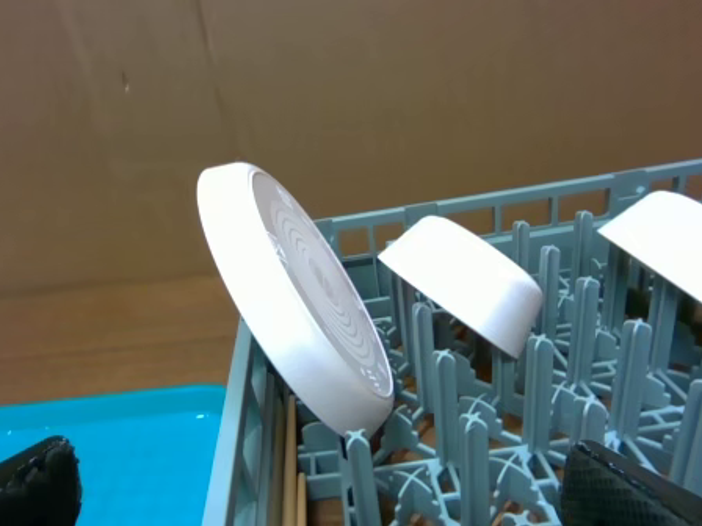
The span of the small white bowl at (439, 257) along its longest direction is 10.0cm.
